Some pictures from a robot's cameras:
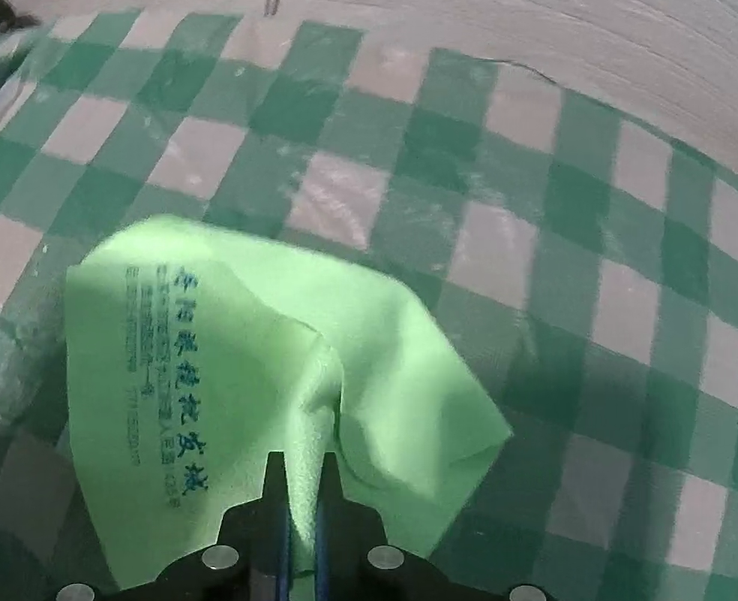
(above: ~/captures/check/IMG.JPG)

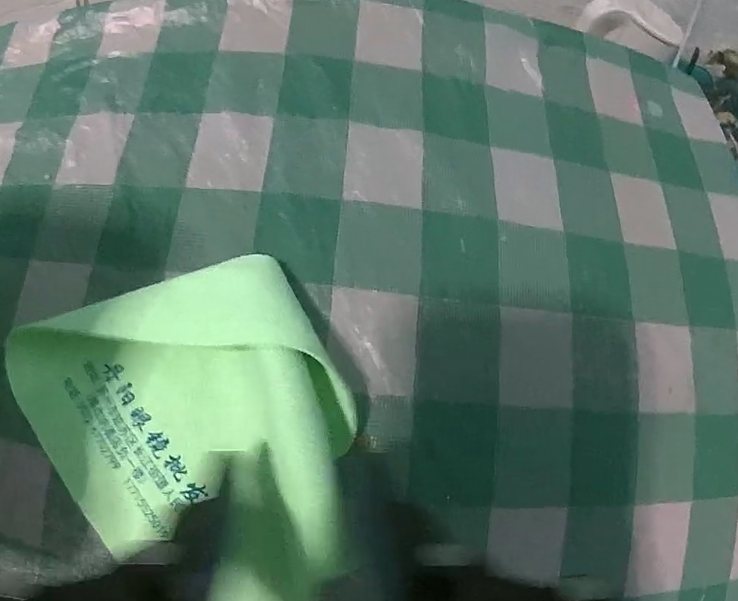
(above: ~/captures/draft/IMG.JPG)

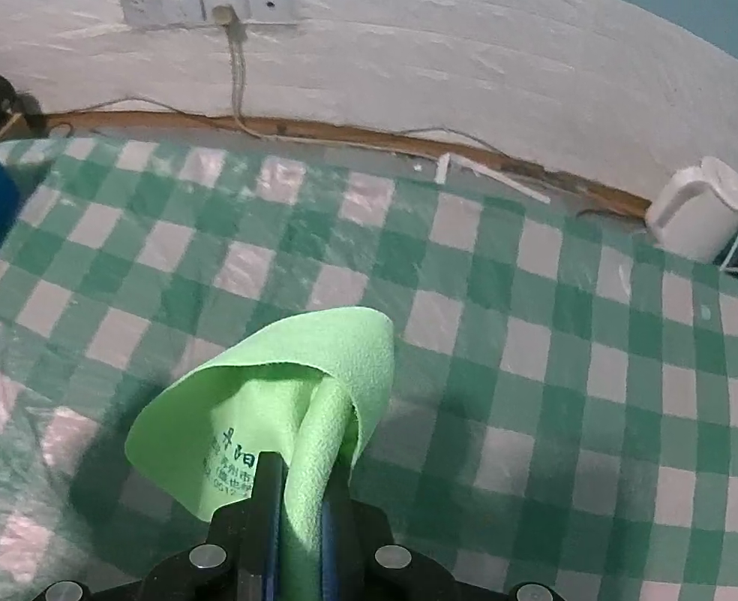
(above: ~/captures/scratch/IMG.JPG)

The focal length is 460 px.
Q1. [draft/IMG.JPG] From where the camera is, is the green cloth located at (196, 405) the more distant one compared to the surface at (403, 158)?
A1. No.

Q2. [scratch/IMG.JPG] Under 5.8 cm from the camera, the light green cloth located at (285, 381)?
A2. No.

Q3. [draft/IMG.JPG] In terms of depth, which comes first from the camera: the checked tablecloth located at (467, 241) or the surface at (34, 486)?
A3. The surface at (34, 486).

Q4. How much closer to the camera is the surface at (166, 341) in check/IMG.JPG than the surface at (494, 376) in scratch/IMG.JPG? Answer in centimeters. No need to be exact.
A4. 14 cm.

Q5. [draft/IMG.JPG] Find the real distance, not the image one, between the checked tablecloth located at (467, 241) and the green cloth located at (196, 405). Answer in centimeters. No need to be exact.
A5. ~11 cm.

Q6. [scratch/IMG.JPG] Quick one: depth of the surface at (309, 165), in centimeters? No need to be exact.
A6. ~31 cm.

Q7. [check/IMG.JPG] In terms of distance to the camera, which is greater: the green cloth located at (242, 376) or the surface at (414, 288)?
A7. The surface at (414, 288).

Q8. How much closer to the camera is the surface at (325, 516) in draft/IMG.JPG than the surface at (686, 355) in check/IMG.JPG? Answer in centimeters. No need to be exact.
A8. 4 cm.

